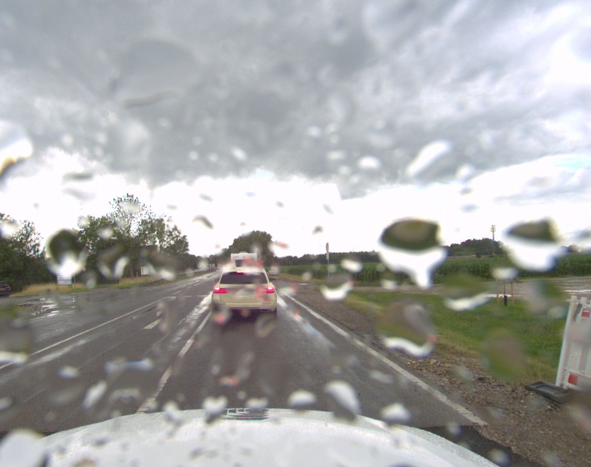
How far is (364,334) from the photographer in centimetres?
898

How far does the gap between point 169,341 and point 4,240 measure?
176ft

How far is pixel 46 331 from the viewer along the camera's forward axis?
29.1 feet

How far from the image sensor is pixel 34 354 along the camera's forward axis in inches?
244

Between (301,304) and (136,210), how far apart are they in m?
43.7

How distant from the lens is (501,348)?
900 centimetres

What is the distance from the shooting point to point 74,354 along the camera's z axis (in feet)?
20.3

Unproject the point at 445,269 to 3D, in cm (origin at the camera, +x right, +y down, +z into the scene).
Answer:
(1283, 324, 3673)

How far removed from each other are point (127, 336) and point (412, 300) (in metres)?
14.9

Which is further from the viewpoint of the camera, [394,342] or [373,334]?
[373,334]

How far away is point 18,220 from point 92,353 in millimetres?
58119

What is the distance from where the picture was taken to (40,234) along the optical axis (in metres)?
52.6

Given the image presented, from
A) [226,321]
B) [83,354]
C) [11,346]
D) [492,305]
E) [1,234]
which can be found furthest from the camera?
[1,234]

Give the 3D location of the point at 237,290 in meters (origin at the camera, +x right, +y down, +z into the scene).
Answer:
(-1.57, 1.49, 9.99)

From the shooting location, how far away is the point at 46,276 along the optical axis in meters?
53.9

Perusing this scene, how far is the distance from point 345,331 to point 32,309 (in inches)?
597

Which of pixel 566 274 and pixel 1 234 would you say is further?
pixel 1 234

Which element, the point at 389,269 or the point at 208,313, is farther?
the point at 389,269

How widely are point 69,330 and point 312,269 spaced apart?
47.8 m

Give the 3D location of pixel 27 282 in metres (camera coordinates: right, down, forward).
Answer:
(-37.69, 6.64, 48.52)

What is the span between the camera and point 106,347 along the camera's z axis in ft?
22.3

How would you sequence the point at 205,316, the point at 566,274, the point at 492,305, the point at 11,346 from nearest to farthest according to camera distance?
1. the point at 11,346
2. the point at 205,316
3. the point at 492,305
4. the point at 566,274

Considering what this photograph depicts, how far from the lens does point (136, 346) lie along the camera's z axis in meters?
6.85
